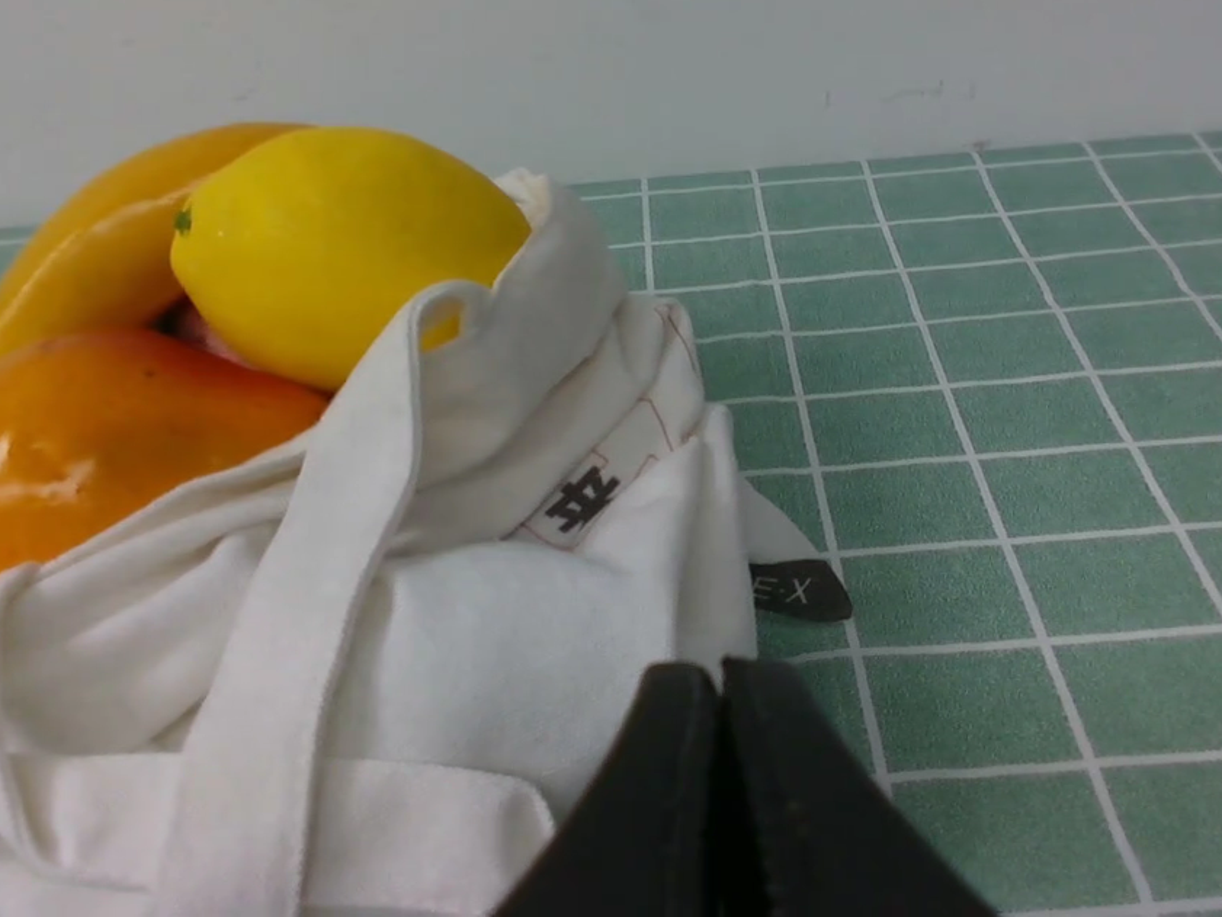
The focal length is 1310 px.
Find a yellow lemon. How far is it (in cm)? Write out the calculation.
Position in the image: (348, 217)
Edges: (210, 325), (455, 158)
Span in the image = √((455 − 210)² + (325 − 158)²) = 297 px
Physical span ≈ 6.4 cm
Depth = focal length × physical span / span in the image = 1310 × 6.4 / 297 = 28.2 cm
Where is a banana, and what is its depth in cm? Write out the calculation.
Position in the image: (89, 279)
Edges: (59, 208), (162, 311)
Span in the image = √((162 − 59)² + (311 − 208)²) = 146 px
Physical span ≈ 3.4 cm
Depth = focal length × physical span / span in the image = 1310 × 3.4 / 146 = 30.5 cm
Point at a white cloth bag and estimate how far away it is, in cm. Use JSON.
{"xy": [263, 715], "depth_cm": 20.0}
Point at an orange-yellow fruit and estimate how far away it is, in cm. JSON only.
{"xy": [108, 413], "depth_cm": 26.2}
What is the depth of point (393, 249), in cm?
26.9
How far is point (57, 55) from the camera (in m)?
0.53
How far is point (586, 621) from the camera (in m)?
0.22
